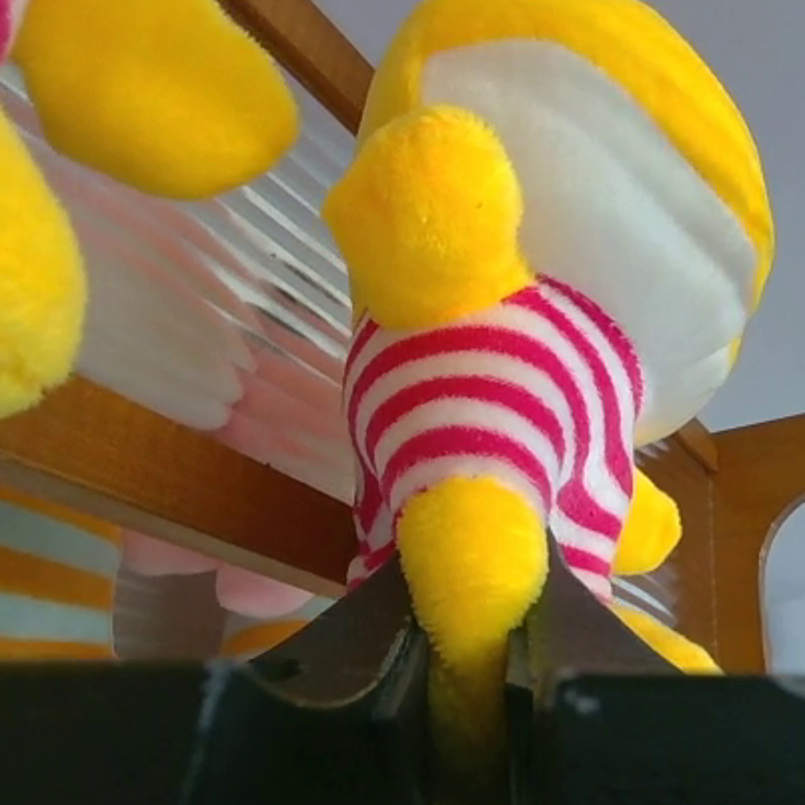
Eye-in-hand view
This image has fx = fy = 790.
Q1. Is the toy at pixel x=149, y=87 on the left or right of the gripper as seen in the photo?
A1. From what I can see, left.

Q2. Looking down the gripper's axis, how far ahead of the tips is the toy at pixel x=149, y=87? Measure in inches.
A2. 0.7 in or so.

